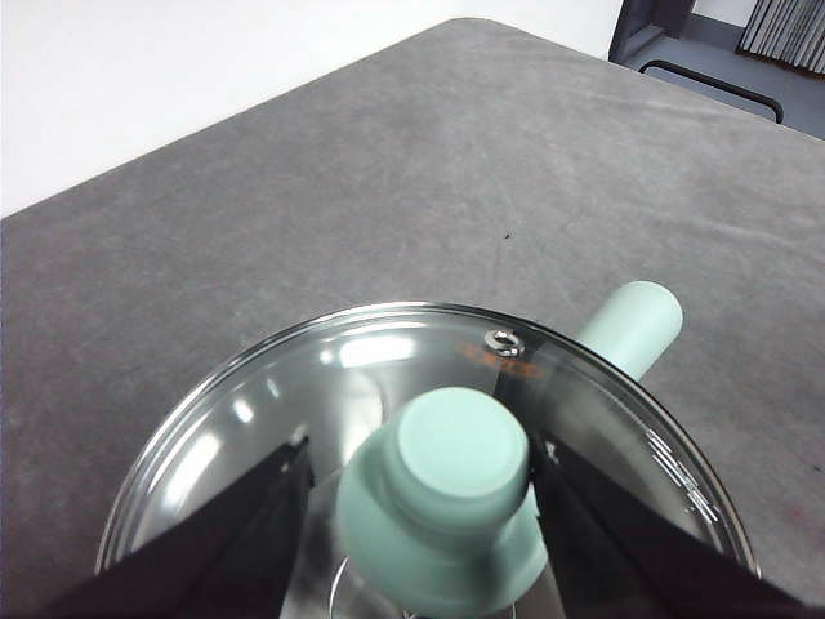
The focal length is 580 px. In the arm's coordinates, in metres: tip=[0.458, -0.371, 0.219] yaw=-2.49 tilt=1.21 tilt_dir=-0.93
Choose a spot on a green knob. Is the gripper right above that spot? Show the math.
Green knob: at (446, 497)
Going straight down, the gripper lands at: (426, 450)
Gap right in the image ≈ 0.003 m
Gap up in the image ≈ -0.014 m
Image right, in the arm's axes = (cos(yaw), sin(yaw)) = (cos(-2.49), sin(-2.49)) = (-0.795, -0.606)
Image up, in the arm's axes = (-sin(yaw), cos(yaw)) = (0.606, -0.795)
Move = gap right × image right + gap up × image up = 0.003 × (-0.795, -0.606) + (-0.014) × (0.606, -0.795) = (-0.011, 0.009) m
New position = tip + move = (0.458, -0.371) + (-0.011, 0.009) = (0.447, -0.362) m
Distance to move = √((-0.011)² + 0.009²) = 0.014 m
Lined up (within 0.02 m)? 0.014 < 0.02, so yes
